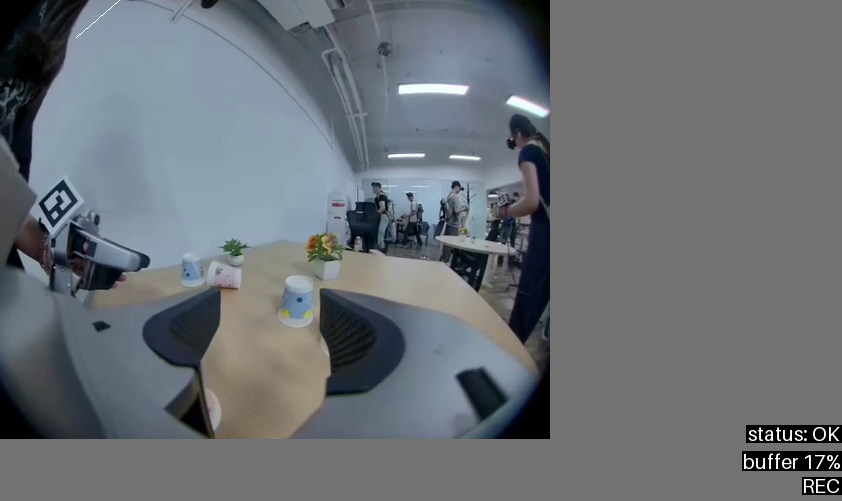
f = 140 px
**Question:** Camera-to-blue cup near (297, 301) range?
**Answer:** I'd say 0.238 metres.

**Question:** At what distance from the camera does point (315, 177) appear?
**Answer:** The camera is 1.700 metres from point (315, 177).

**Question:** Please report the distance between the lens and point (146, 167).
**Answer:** I'd estimate 0.395 metres.

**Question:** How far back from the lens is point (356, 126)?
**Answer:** That's 2.401 metres.

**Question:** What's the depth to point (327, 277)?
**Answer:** Depth: 0.426 metres.

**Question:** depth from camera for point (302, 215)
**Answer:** Its depth is about 1.430 metres.

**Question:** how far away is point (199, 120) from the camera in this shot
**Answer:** Looks like 0.538 metres.

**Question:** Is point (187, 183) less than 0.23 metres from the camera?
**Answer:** no

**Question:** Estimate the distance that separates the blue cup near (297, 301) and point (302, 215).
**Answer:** ~1.232 metres

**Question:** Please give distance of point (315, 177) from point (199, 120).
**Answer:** I get 1.451 metres.

